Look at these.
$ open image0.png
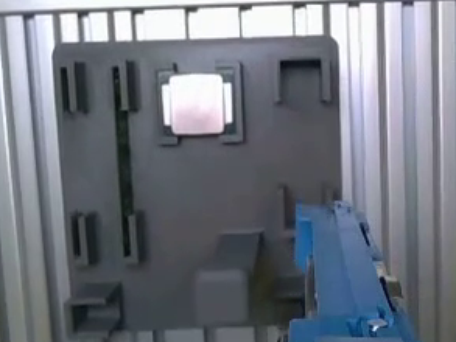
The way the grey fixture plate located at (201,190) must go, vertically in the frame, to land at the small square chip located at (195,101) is up.
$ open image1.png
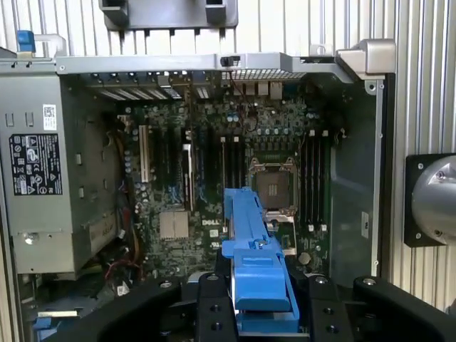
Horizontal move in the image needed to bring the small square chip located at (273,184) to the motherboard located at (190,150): left.
